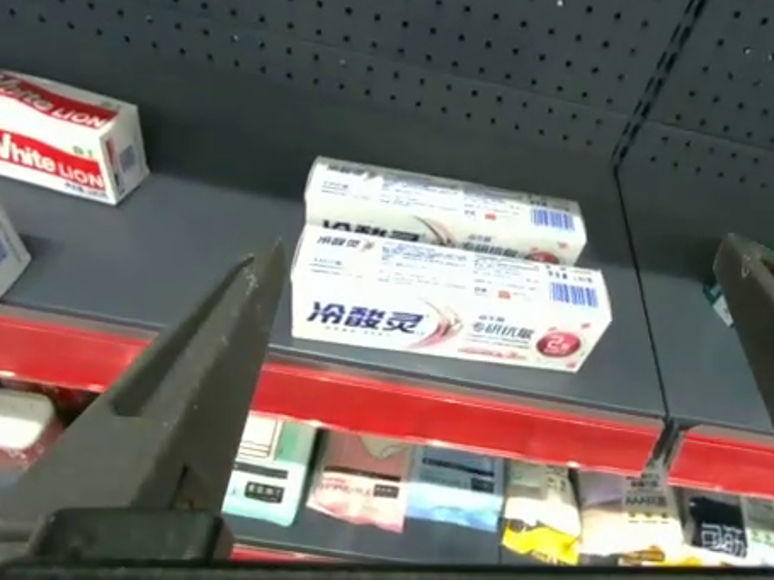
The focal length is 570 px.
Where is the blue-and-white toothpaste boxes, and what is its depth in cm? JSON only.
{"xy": [14, 140], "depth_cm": 36.6}
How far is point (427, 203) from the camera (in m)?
0.37
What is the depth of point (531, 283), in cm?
33.6
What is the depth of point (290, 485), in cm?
64.6
